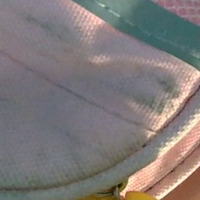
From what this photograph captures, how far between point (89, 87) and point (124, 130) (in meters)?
0.014

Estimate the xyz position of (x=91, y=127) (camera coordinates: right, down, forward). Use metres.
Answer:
(-0.002, 0.007, 0.082)

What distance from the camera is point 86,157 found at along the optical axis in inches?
3.18

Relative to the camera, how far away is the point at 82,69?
8.3cm

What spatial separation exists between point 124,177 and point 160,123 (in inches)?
0.65

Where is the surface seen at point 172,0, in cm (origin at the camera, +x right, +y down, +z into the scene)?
(1.9, -2.5, 8.2)

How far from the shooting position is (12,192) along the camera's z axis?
7.6cm

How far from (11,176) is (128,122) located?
0.031 m

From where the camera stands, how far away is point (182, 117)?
83 millimetres

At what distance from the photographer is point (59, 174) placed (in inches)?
3.11

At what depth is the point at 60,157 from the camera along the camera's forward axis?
0.263 feet

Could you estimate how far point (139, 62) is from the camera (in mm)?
82

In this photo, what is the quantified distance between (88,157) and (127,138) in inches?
0.42

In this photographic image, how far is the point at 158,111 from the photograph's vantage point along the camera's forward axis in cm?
8.2
